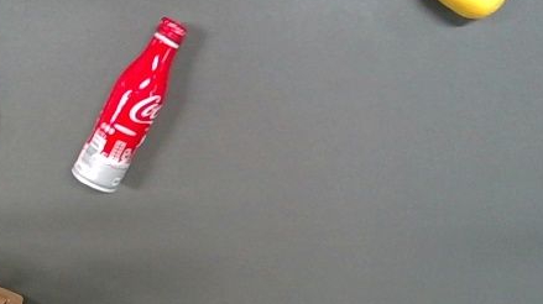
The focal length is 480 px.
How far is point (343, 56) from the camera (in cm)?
50.3
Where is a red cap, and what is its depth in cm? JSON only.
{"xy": [170, 27], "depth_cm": 47.1}
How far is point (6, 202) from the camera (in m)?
0.558
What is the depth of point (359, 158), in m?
0.527
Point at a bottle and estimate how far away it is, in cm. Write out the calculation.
Pixel: (134, 103)
Opposite edges: (91, 187), (174, 21)
Span in pixels = √((174 − 91)² + (187 − 21)²) = 186 px
Physical span ≈ 19.1 cm
Distance from the camera = focal length × physical span / span in pixels = 480 × 19.1 / 186 = 49.3 cm
